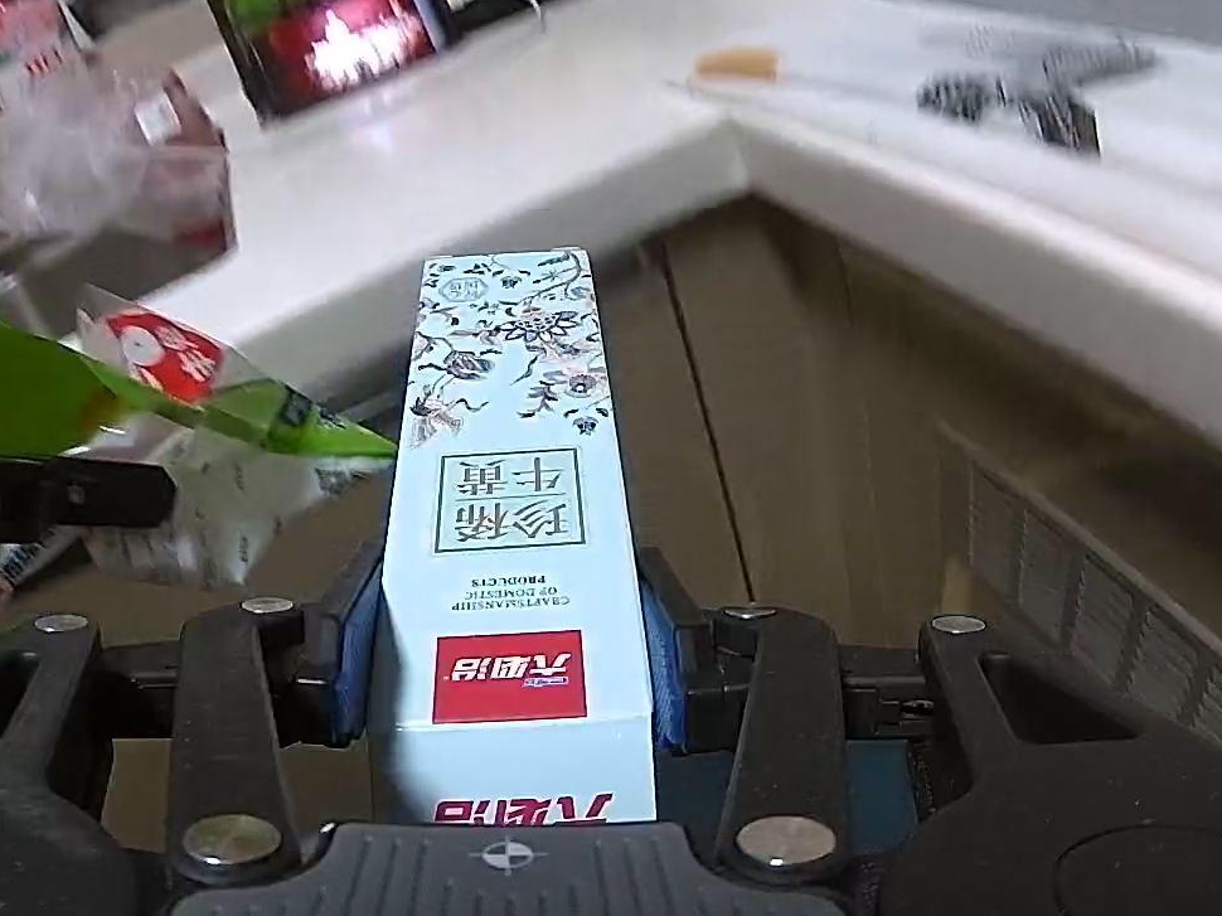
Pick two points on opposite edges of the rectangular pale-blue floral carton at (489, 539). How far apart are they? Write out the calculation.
True span ≈ 3.5 cm
Endpoints: (386, 544), (630, 533)
Apparent span = √((630 − 386)² + (544 − 533)²) = 244 px
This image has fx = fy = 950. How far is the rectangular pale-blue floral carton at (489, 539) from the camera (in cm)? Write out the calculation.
Depth = focal length × true span / apparent span = 950 × 3.5 / 244 = 13.6 cm
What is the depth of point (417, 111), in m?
0.621
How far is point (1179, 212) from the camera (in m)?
0.218
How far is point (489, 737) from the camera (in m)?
0.108
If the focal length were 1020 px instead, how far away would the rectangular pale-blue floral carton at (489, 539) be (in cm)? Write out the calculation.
Depth = focal length × true span / apparent span = 1020 × 3.5 / 244 = 14.6 cm
